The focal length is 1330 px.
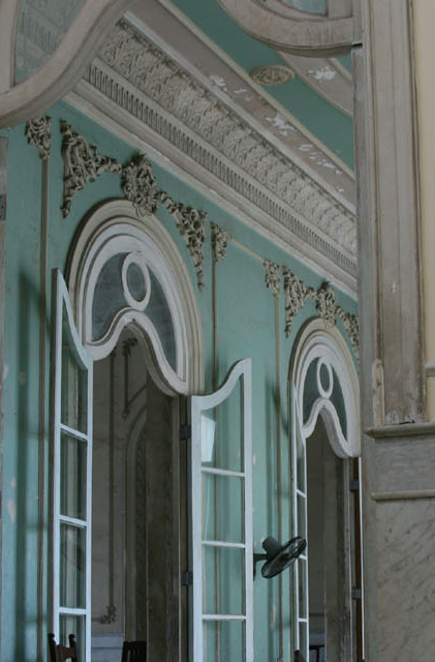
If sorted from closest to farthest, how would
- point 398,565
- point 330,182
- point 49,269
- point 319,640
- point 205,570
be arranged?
1. point 398,565
2. point 49,269
3. point 205,570
4. point 330,182
5. point 319,640

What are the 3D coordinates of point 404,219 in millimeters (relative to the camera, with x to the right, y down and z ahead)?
(545, -324, 3849)

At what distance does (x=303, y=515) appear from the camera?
10.9 m

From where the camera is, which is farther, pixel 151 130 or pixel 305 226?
pixel 305 226

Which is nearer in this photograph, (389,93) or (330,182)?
(389,93)

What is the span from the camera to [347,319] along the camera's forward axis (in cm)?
1244

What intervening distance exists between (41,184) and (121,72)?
1.10 m

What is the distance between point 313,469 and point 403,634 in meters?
10.5

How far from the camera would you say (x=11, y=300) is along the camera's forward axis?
690 centimetres

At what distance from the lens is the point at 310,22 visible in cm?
419

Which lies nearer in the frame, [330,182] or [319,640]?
[330,182]

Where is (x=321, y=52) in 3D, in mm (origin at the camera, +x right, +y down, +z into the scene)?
(333, -889, 4201)

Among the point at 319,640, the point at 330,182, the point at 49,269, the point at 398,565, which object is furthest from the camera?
the point at 319,640

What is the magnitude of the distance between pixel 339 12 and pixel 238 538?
5.81 m

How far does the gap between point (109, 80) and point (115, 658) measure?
5.47m

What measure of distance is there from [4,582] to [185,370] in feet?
8.53

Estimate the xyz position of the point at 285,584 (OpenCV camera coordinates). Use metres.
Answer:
(0.53, 1.96, 10.36)

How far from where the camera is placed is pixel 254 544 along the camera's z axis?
980 cm

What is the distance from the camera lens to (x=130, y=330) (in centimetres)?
847

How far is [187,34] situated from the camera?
7.93 m

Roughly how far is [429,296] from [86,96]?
447cm

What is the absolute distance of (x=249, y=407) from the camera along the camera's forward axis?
31.3ft

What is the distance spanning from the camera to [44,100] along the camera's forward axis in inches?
184
